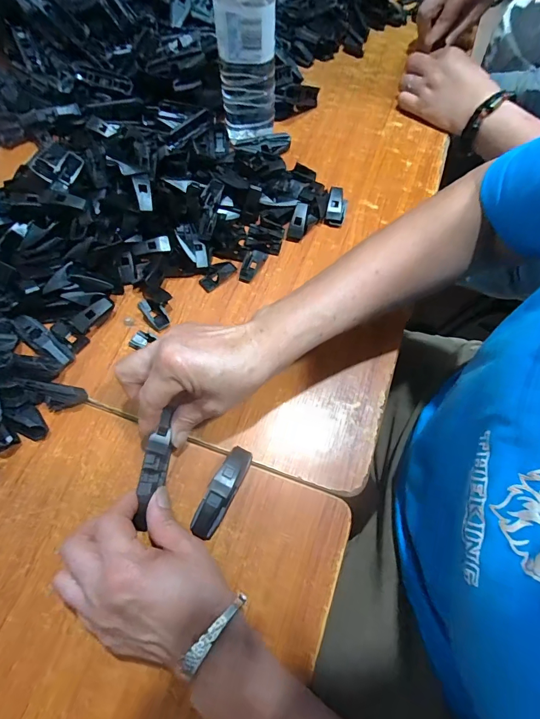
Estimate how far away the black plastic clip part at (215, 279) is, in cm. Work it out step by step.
Endpoints: (230, 262), (203, 289)
Actual size ≈ 4.2 cm
Size in pixels = √((230 - 203)² + (289 - 262)²) = 38 px
Focal length ≈ 380 px
Distance from the camera = focal length × actual size / size in pixels = 380 × 4.2 / 38 = 42.0 cm
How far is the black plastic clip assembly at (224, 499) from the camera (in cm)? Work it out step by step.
Endpoints: (243, 449), (197, 537)
Actual size ≈ 8.3 cm
Size in pixels = √((243 - 197)² + (537 - 449)²) = 99 px
Distance from the camera = focal length × actual size / size in pixels = 380 × 8.3 / 99 = 31.9 cm
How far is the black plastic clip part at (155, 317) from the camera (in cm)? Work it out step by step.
Endpoints: (143, 298), (160, 331)
Actual size ≈ 3.8 cm
Size in pixels = √((160 - 143)² + (331 - 298)²) = 37 px
Distance from the camera = focal length × actual size / size in pixels = 380 × 3.8 / 37 = 39.0 cm
